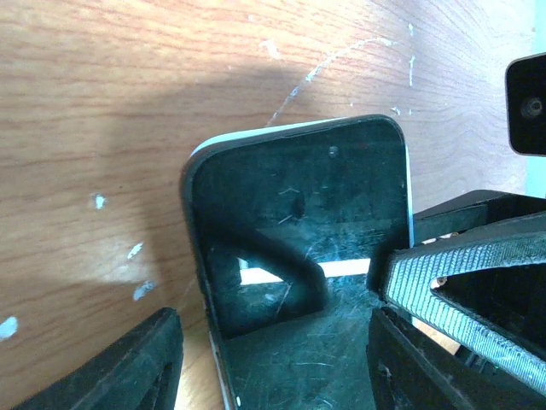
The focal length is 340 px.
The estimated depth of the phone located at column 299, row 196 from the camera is 90 mm.
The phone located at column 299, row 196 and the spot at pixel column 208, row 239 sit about 27 mm from each other.
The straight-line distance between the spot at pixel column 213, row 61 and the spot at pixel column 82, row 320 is 81 mm.
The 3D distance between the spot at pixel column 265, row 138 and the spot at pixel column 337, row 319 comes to 59 mm.
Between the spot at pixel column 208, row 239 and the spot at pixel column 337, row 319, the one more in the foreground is the spot at pixel column 208, row 239.
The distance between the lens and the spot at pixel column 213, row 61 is 103 mm.
